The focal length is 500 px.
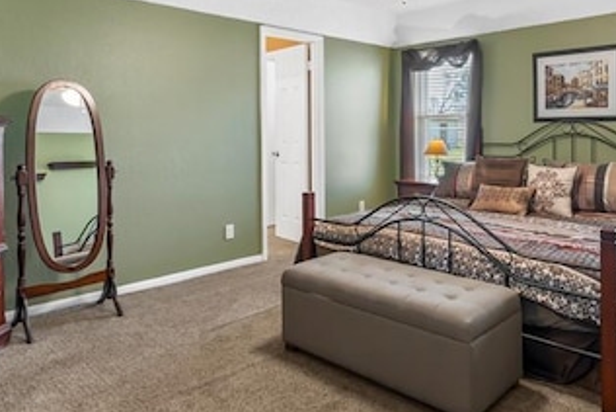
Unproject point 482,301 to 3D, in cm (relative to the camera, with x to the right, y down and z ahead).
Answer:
(81, 43, 230)

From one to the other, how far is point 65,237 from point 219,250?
1.35 m

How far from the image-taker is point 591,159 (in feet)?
14.1

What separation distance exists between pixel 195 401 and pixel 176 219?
2.23 m

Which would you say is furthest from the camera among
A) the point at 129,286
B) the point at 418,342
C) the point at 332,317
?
the point at 129,286

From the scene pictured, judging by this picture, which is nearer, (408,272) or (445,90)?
(408,272)

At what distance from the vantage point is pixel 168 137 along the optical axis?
15.0 feet

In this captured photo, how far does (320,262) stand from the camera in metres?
3.06

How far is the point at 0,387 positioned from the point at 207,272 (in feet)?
6.61

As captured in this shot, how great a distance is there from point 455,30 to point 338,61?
1379mm

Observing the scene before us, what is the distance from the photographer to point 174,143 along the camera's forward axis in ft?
15.1

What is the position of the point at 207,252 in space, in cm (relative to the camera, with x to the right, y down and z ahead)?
(-86, 38, 492)

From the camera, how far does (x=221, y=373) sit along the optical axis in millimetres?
2967

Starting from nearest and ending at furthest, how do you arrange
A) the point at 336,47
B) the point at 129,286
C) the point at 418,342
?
the point at 418,342
the point at 129,286
the point at 336,47

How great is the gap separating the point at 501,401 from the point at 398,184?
10.8ft

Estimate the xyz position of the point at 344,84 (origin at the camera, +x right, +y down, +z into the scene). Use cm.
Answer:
(44, -140, 565)

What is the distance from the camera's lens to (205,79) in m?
4.69

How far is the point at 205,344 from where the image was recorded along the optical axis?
11.1ft

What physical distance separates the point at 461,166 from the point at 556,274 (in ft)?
7.33

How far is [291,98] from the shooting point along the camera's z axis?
593cm

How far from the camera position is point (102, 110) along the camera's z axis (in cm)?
422

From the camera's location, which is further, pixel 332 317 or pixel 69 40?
pixel 69 40
